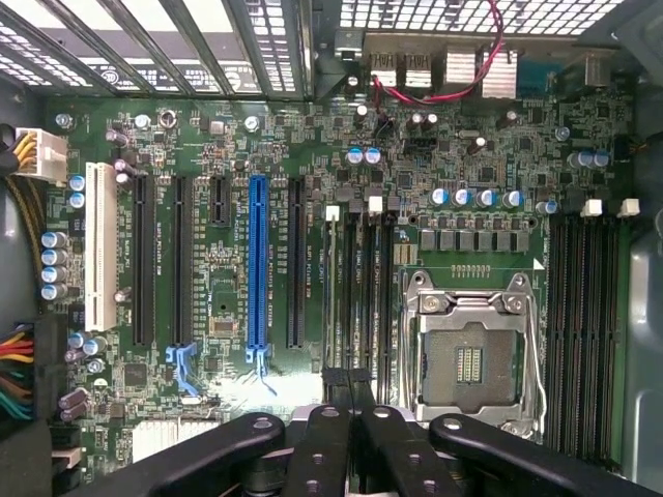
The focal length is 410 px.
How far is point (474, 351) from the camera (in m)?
0.225
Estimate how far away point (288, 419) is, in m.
0.224
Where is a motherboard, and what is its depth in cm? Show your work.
Pixel: (259, 247)
Edge pixels: (52, 290), (626, 273)
Size in the image = sqrt((626 - 52)^2 + (290 - 273)^2) = 574 px
Real size: about 31.5 cm
Distance from the camera = focal length * real size / size in the image = 410 * 31.5 / 574 = 22.5 cm
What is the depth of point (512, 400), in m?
0.226
